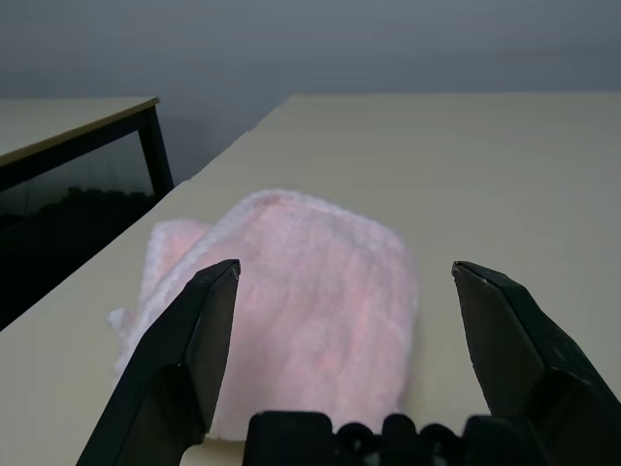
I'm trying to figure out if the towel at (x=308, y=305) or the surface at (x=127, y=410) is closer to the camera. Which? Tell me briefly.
The surface at (x=127, y=410), I think.
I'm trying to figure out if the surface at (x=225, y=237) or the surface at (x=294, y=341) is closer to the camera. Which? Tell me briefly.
The surface at (x=294, y=341), I think.
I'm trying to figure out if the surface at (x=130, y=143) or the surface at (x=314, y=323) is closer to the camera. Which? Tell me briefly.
The surface at (x=314, y=323), I think.
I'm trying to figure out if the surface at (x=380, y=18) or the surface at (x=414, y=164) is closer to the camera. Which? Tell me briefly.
The surface at (x=414, y=164), I think.
